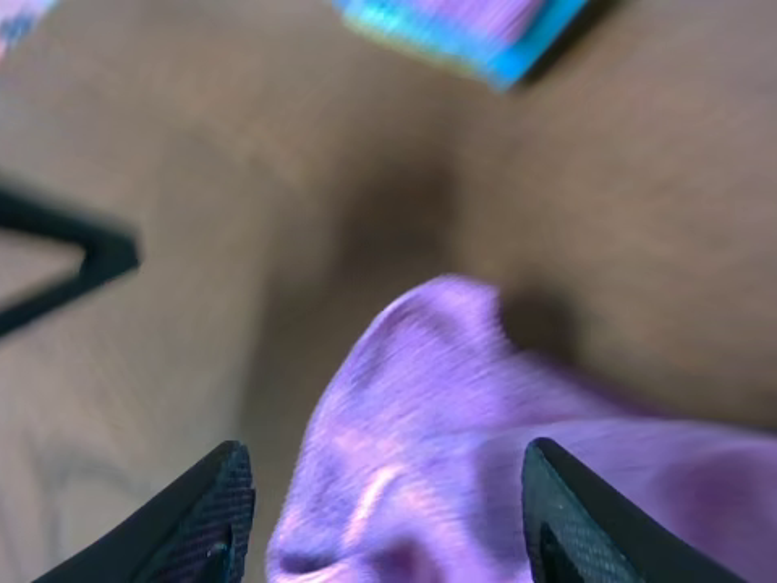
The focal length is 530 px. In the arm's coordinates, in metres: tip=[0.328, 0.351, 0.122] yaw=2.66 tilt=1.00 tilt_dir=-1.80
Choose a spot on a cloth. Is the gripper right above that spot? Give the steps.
Cloth: pixel (439, 404)
Going straight down, the gripper lands at: (470, 526)
Offset right in the image ≈ -0.008 m
Offset up in the image ≈ 0.039 m
Image right, in the arm's axes = (cos(yaw), sin(yaw)) = (cos(2.66), sin(2.66)) = (-0.886, 0.463)
Image up, in the arm's axes = (-sin(yaw), cos(yaw)) = (-0.463, -0.886)
Move = offset right * image right + offset up * image up = -0.008 * (-0.886, 0.463) + 0.039 * (-0.463, -0.886) = (-0.011, -0.038) m
New position = tip + move = (0.328, 0.351) + (-0.011, -0.038) = (0.317, 0.313) m
Length of the move = sqrt((-0.011)^2 + (-0.038)^2) = 0.040 m
Lined up (within 0.02 m)? 0.040 >= 0.02, so no
